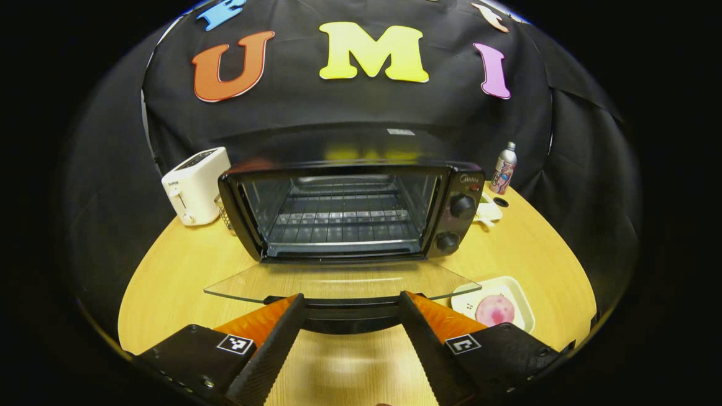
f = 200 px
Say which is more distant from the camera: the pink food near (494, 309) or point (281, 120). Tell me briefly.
Point (281, 120) is further.
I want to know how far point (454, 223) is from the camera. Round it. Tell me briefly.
I'd estimate 26 centimeters.
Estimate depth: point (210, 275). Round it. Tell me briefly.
Somewhere near 26 centimeters.
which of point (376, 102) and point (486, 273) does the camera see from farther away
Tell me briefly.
Point (376, 102) lies farther out.
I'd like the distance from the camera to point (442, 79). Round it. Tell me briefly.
The camera is 51 centimeters from point (442, 79).
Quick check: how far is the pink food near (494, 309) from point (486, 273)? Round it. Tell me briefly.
9 centimeters or so.
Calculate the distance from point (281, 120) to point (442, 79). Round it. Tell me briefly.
Best guess: 56 centimeters.
